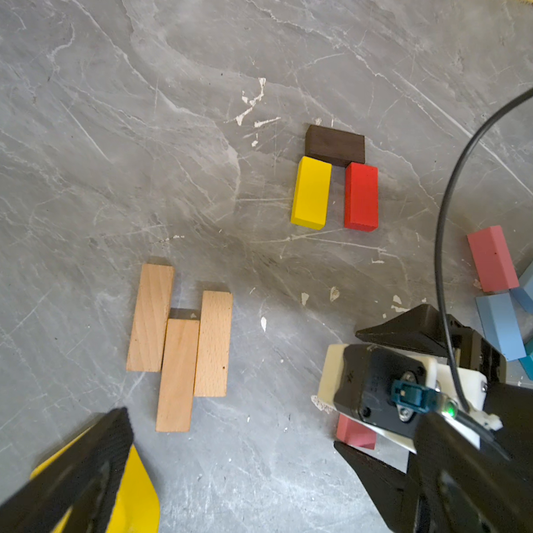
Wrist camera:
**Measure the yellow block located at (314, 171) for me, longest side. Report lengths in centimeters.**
roughly 6.3 centimeters

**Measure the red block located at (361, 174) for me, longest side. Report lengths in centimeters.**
roughly 6.4 centimeters

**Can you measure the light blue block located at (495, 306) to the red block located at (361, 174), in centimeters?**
roughly 18.2 centimeters

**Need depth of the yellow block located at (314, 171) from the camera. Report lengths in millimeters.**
roughly 284 millimeters

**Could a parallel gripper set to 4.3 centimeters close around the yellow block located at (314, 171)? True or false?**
true

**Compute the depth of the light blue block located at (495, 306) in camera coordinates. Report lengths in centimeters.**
roughly 29.8 centimeters

